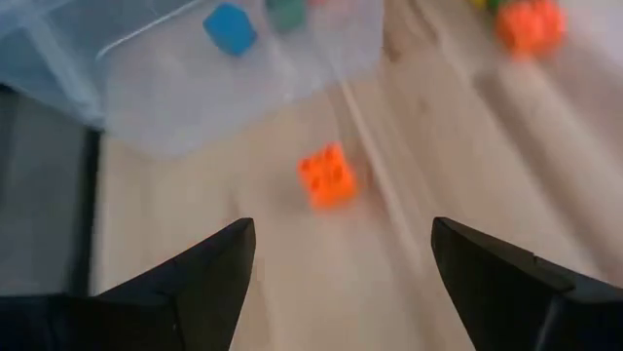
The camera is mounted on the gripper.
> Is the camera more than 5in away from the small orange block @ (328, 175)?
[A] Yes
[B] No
A
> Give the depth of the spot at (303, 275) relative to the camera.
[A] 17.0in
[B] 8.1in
B
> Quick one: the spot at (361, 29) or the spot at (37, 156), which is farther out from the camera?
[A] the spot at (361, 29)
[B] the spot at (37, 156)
B
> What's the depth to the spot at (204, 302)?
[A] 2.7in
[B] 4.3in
A
